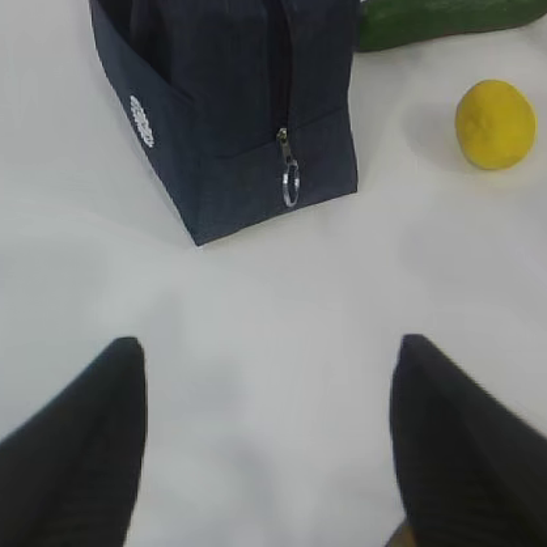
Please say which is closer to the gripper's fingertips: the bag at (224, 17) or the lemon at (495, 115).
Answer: The bag.
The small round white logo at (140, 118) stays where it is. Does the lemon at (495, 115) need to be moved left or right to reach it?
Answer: Left.
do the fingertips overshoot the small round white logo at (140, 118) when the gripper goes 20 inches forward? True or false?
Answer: True.
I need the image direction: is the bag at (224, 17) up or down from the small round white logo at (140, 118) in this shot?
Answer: Up.
